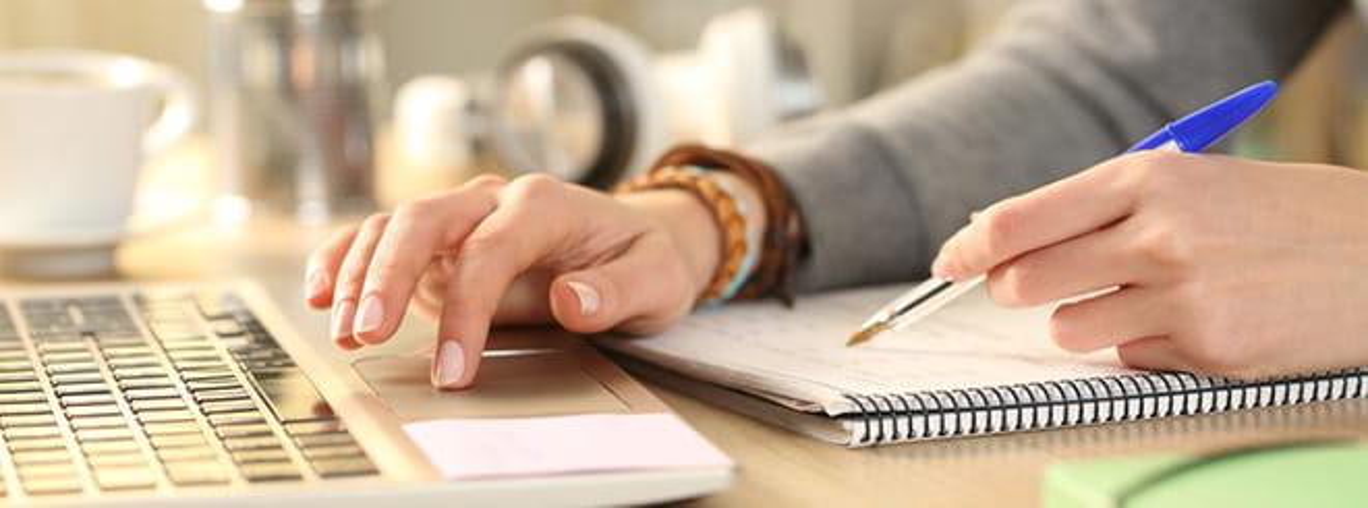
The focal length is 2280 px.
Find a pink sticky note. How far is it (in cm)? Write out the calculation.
Position in the image: (562, 446)
Endpoints: (417, 442), (720, 450)
Apparent span = √((720 − 417)² + (450 − 442)²) = 303 px
Physical span ≈ 7.3 cm
Depth = focal length × physical span ÷ apparent span = 2280 × 7.3 ÷ 303 = 54.9 cm
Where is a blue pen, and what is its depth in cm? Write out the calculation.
Position in the image: (1161, 139)
Endpoints: (846, 343), (1273, 86)
Apparent span = √((1273 − 846)² + (343 − 86)²) = 498 px
Physical span ≈ 14.2 cm
Depth = focal length × physical span ÷ apparent span = 2280 × 14.2 ÷ 498 = 65.0 cm
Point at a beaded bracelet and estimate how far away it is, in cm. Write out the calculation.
Position in the image: (776, 218)
Endpoints: (703, 146), (792, 303)
Apparent span = √((792 − 703)² + (303 − 146)²) = 180 px
Physical span ≈ 6.3 cm
Depth = focal length × physical span ÷ apparent span = 2280 × 6.3 ÷ 180 = 79.8 cm
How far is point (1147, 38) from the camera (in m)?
0.908
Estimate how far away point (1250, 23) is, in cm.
92.3
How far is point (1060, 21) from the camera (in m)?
0.925
